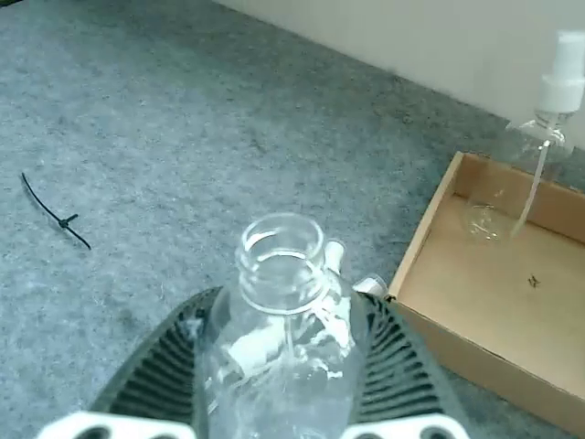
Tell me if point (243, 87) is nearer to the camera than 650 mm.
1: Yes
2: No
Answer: 1: Yes
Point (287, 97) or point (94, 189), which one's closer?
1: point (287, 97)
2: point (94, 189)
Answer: 2: point (94, 189)
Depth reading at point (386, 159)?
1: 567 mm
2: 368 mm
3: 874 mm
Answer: 2: 368 mm
